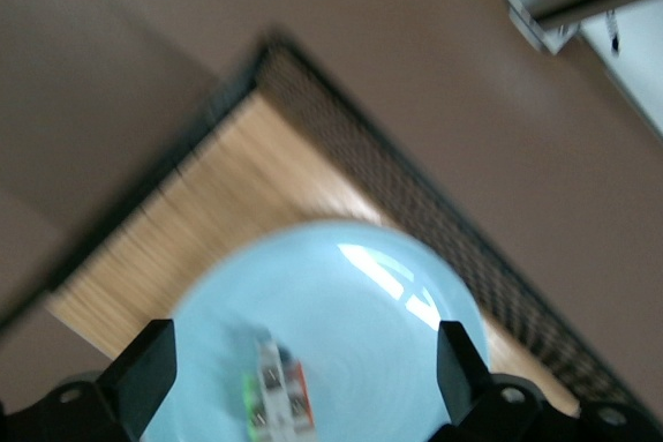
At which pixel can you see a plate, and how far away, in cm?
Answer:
[354, 312], 24.8 cm
